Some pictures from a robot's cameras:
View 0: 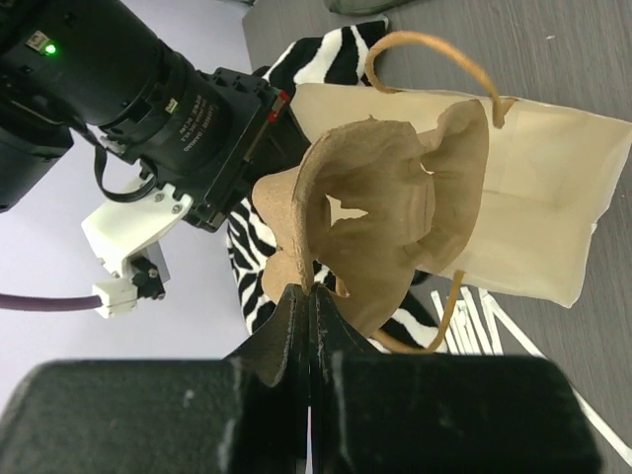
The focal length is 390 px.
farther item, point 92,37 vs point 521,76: point 521,76
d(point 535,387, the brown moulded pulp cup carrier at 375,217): 16cm
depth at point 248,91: 25cm
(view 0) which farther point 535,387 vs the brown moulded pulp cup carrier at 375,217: the brown moulded pulp cup carrier at 375,217
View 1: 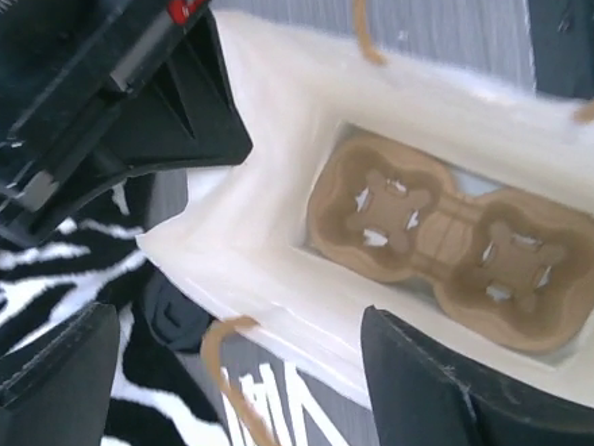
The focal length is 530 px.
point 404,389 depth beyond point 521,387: 2cm
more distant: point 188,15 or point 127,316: point 127,316
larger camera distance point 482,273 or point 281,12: point 281,12
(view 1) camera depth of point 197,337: 44cm
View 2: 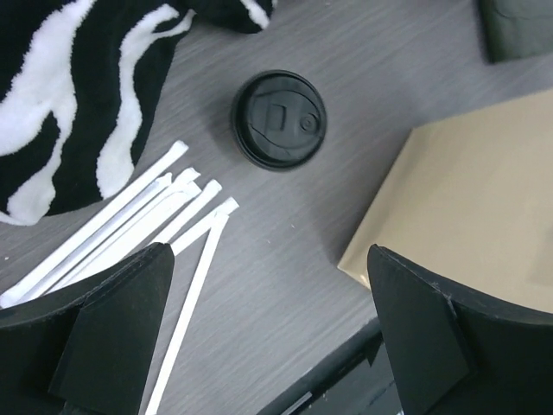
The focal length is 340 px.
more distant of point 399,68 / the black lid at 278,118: point 399,68
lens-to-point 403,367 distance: 11cm
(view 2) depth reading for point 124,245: 36cm
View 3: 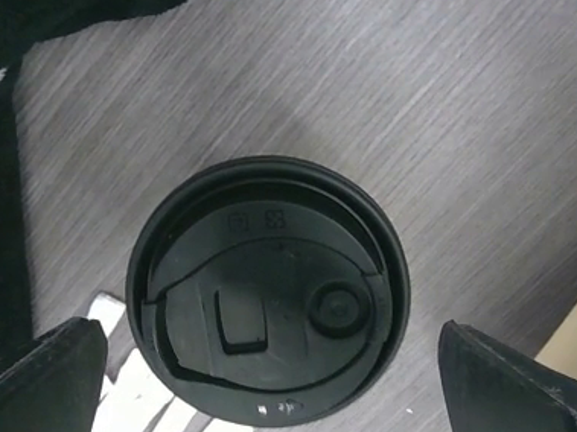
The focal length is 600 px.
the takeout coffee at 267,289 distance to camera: 17cm
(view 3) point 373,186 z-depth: 27cm
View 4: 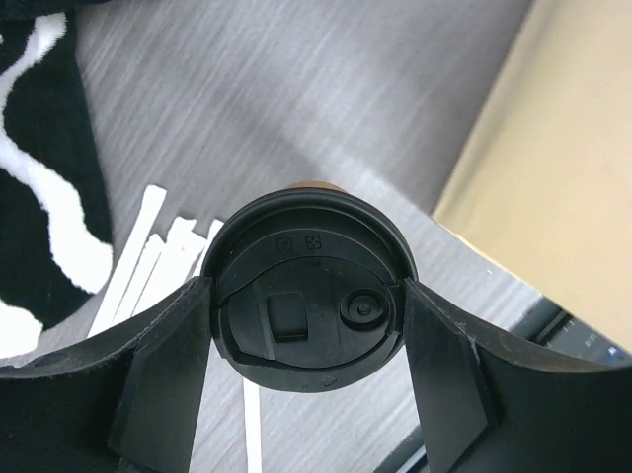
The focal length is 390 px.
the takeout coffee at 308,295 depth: 14cm
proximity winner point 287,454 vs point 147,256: point 147,256
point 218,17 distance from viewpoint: 27cm
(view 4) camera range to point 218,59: 27cm
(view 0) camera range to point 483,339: 56cm
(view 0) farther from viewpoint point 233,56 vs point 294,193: point 233,56
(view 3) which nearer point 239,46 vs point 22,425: point 22,425
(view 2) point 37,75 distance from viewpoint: 23cm
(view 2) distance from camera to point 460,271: 28cm
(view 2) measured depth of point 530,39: 45cm
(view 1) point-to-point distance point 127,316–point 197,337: 15cm
